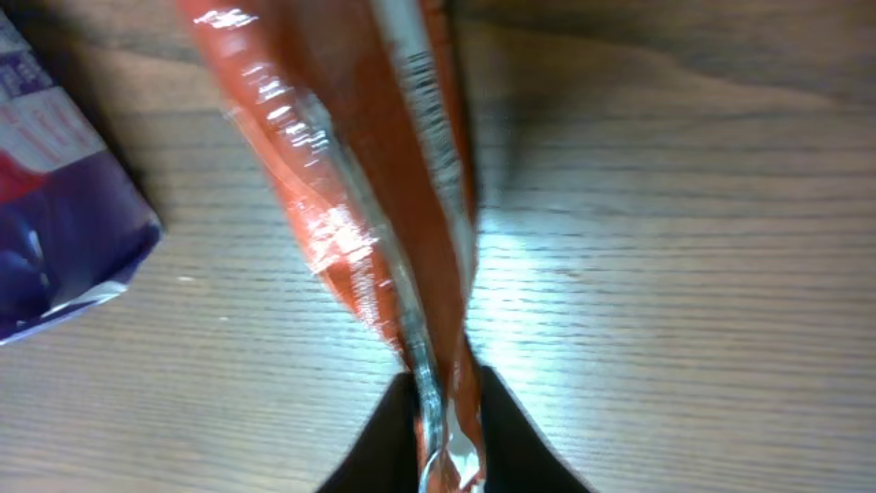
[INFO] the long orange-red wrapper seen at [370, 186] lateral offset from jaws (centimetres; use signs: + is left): +1.1
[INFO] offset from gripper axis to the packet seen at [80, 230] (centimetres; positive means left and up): (+8.3, +3.1)
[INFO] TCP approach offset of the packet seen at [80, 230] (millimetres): 23
